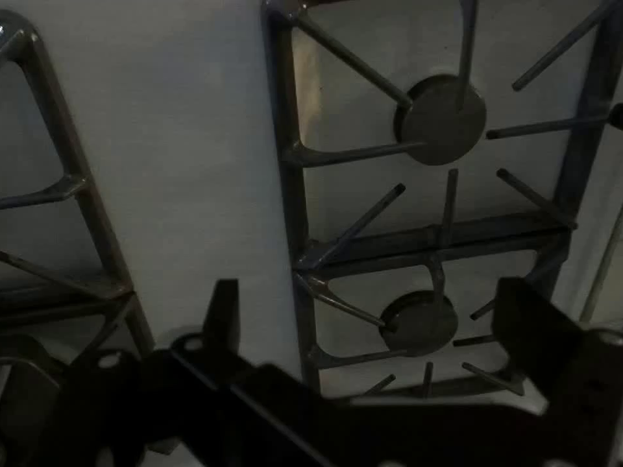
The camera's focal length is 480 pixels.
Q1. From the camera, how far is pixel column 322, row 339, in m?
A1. Around 0.503 meters.

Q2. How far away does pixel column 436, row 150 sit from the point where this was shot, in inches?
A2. Around 15.2 inches.

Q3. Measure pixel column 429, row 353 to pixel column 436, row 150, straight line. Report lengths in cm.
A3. Around 24.4 centimeters.

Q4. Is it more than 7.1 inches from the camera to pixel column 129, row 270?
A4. Yes.

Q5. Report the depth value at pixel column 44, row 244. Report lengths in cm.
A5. Around 38.8 centimeters.

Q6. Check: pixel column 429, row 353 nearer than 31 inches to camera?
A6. Yes.

